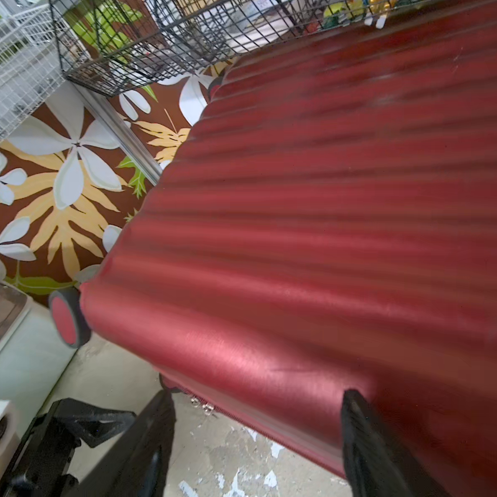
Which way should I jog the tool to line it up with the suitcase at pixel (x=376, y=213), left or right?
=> To grasp the suitcase at pixel (x=376, y=213), the jaws have to slide right.
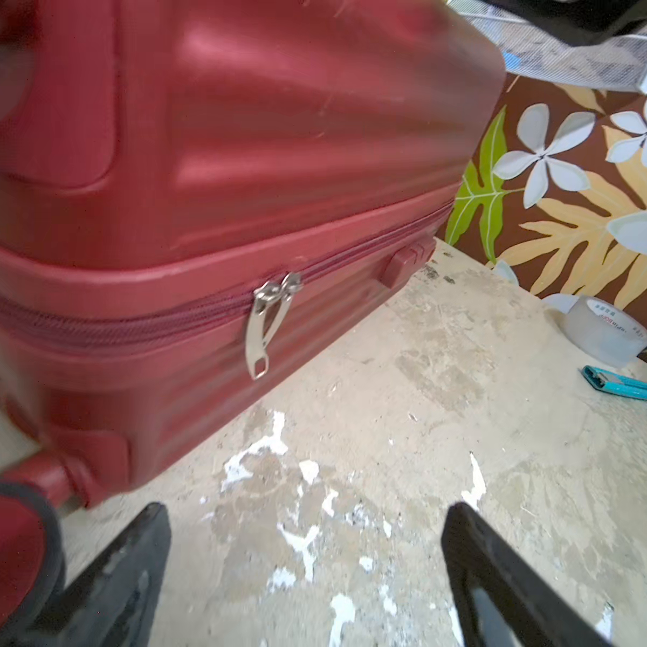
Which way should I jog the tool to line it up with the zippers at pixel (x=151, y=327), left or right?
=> To grasp the zippers at pixel (x=151, y=327), the jaws have to slide left.
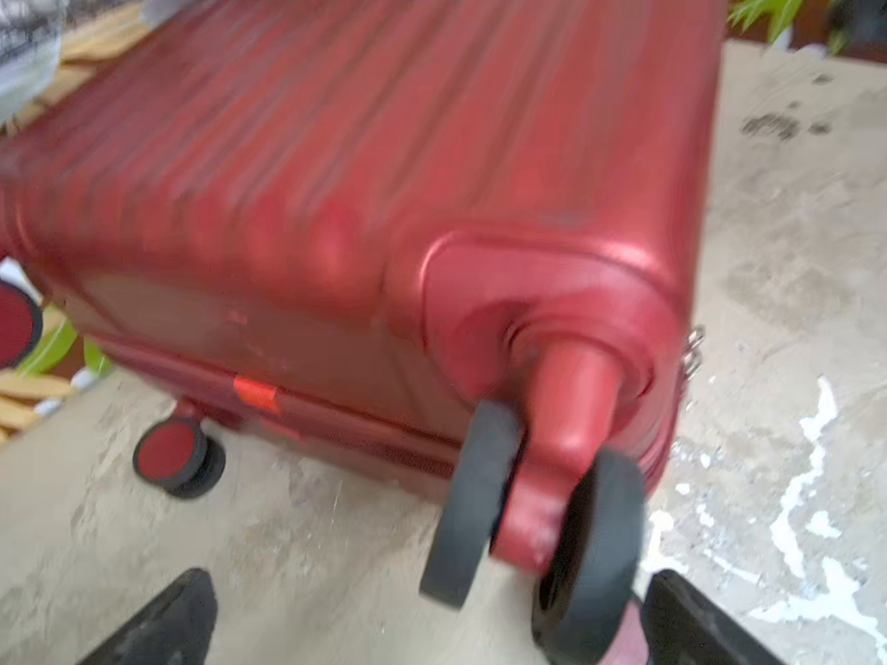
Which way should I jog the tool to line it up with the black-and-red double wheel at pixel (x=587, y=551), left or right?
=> To grasp the black-and-red double wheel at pixel (x=587, y=551), the jaws have to slide right.
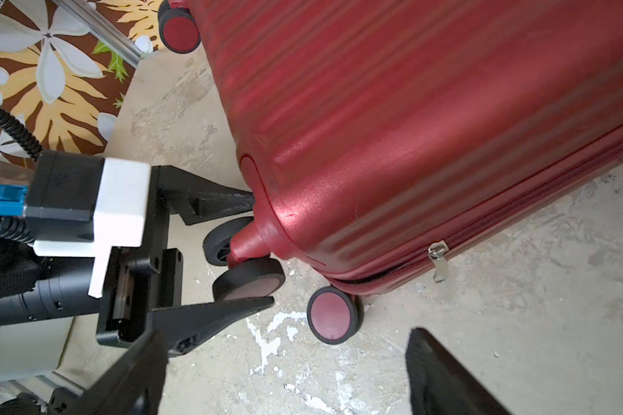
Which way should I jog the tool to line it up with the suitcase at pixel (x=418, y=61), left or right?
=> To grasp the suitcase at pixel (x=418, y=61), the jaws have to slide right.
